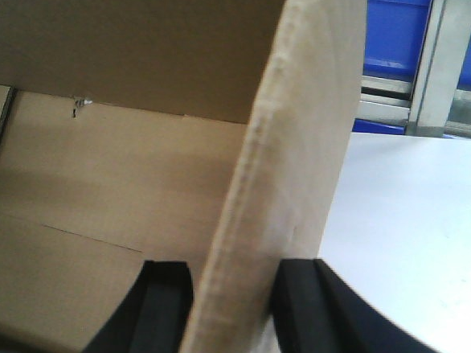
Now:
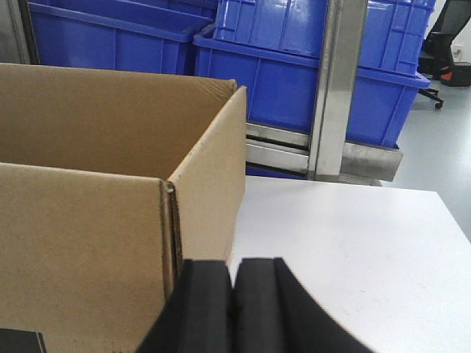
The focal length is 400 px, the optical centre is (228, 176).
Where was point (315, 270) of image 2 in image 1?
[413, 253]
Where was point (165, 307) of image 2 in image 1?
on the gripper
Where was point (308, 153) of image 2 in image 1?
[409, 104]
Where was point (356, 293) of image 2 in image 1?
[458, 281]
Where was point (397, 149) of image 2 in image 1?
out of view
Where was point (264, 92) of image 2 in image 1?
hidden
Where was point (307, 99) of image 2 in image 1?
[412, 41]
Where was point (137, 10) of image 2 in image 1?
out of view
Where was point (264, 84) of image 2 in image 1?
hidden
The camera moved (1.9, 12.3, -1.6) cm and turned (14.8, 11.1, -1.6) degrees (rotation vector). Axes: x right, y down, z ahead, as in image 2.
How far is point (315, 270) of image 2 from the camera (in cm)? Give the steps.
In image 1: (413, 253)
Lens distortion: small
Without the rotation = (413, 253) rotated by (-14.8, -11.1, 1.6) degrees = (333, 363)
Parallax in y = 363 - 270 = 93 px
Pixels from centre = 363 - 176 = 187 px
Depth = (focal length · move down - pixels from centre · move ahead) / parallax = (400 · 12.3 - 187 · (-1.6)) / 93 = (4920 - (-299.2)) / 93 = 5219.2 / 93 = 56.1 cm
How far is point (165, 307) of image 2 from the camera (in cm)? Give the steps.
In image 1: it moves with the camera, so can't triangulate
Estimated depth ≈ 8.9 cm
